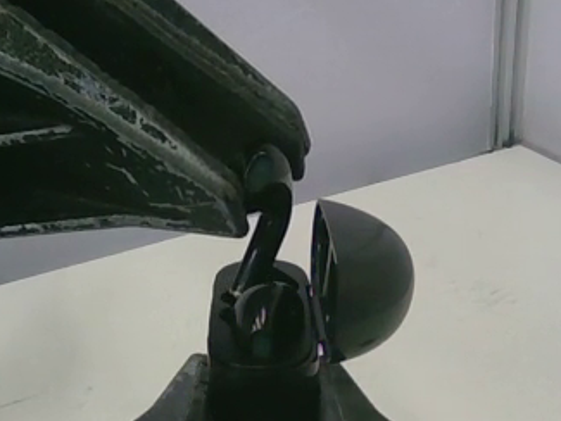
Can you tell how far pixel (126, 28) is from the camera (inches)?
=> ~5.1 in
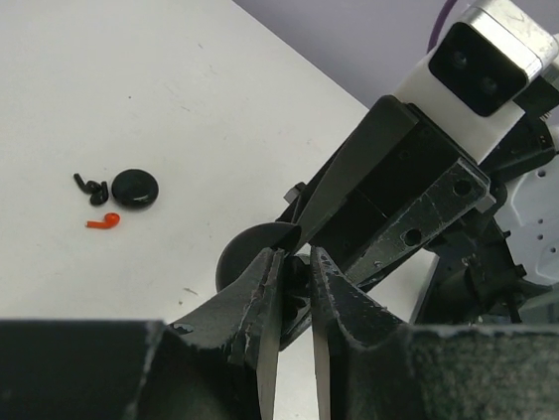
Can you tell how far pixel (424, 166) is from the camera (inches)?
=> ~7.7 in
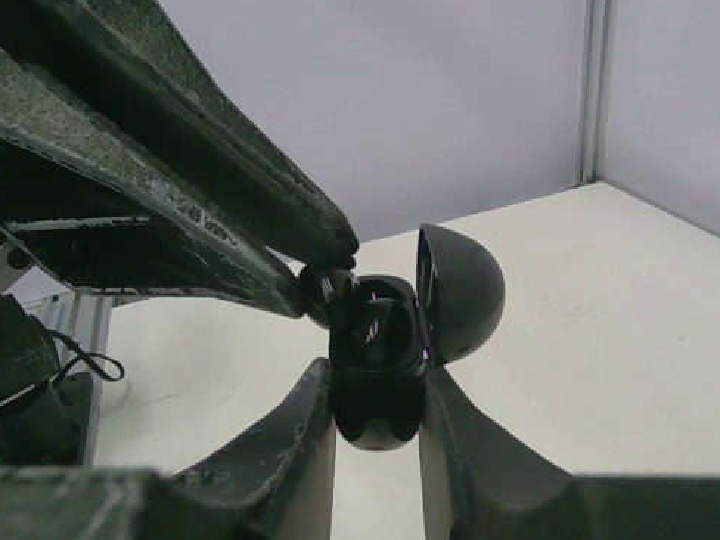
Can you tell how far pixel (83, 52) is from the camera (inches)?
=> ~4.9 in
